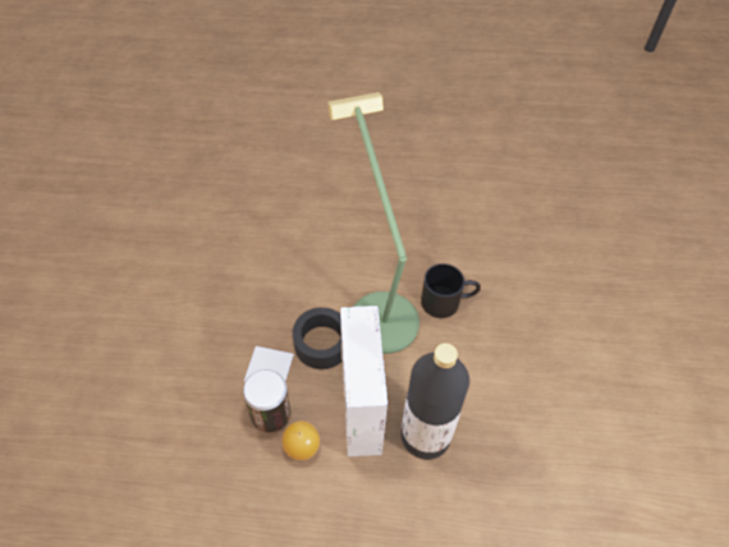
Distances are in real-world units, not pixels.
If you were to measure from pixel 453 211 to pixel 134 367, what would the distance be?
0.748 meters

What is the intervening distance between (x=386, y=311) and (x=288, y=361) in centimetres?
21.2

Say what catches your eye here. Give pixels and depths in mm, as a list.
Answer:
- can (266,400): 1096 mm
- bottle (434,403): 966 mm
- mug (444,284): 1352 mm

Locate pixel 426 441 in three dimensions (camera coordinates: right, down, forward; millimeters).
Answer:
(101, 274, 1088)

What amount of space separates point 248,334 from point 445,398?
0.481 meters

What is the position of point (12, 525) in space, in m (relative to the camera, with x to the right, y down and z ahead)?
(-0.585, 0.420, 1.078)

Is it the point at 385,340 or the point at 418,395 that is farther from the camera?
the point at 385,340

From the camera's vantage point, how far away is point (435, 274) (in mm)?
1320

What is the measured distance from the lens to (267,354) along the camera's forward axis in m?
1.265

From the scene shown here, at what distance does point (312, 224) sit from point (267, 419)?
0.487 m

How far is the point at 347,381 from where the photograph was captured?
1.003 meters

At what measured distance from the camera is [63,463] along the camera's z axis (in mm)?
1139

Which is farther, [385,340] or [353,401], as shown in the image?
[385,340]

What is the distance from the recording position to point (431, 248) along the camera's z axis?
1419mm

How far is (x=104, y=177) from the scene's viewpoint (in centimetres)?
152.3

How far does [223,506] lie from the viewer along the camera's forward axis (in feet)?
3.623

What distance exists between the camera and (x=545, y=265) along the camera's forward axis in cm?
139.9
